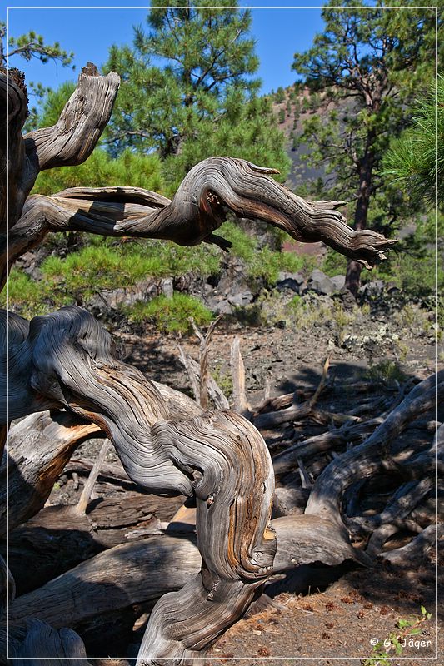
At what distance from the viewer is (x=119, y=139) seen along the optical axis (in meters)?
12.0

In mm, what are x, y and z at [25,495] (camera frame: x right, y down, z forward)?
(-1022, 846, 3113)

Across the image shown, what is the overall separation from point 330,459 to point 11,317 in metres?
4.33

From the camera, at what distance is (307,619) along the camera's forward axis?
4168mm

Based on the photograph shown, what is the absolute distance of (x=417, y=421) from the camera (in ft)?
21.1

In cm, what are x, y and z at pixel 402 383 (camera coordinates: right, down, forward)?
(249, 69, 826)

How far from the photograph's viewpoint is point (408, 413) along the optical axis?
17.3 ft

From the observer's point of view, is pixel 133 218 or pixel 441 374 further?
pixel 441 374

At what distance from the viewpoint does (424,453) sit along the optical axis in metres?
5.46

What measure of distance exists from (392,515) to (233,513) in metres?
3.39

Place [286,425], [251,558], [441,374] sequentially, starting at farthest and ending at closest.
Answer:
[286,425] → [441,374] → [251,558]

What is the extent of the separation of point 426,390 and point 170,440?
3854 millimetres

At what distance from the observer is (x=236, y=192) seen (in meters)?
2.51

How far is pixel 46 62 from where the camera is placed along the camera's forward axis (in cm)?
1167

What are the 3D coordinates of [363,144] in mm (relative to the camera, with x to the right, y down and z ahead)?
(4078, -5434, 17250)

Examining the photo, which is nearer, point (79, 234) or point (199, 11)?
point (79, 234)

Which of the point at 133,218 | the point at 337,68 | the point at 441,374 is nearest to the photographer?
the point at 133,218

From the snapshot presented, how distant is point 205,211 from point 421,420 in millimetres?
4704

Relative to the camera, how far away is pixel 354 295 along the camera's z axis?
16391 millimetres

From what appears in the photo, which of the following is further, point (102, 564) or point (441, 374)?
point (441, 374)

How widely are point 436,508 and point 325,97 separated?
15.1 meters

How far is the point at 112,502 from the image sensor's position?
5504 millimetres

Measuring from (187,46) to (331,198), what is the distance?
6.97 metres
